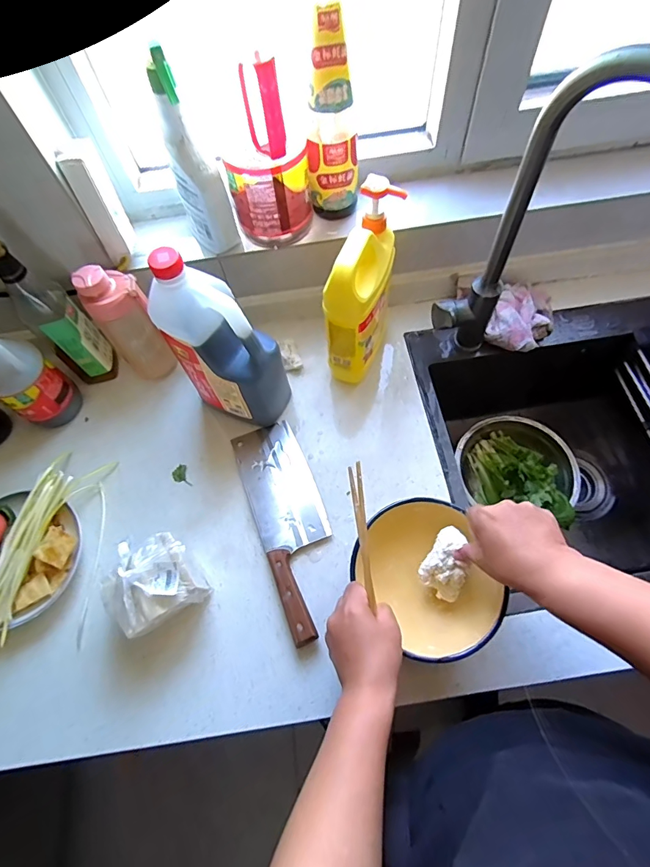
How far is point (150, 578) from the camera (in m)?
0.459
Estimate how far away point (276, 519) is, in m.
0.554
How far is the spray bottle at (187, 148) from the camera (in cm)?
52.5
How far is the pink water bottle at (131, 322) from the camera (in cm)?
61.4
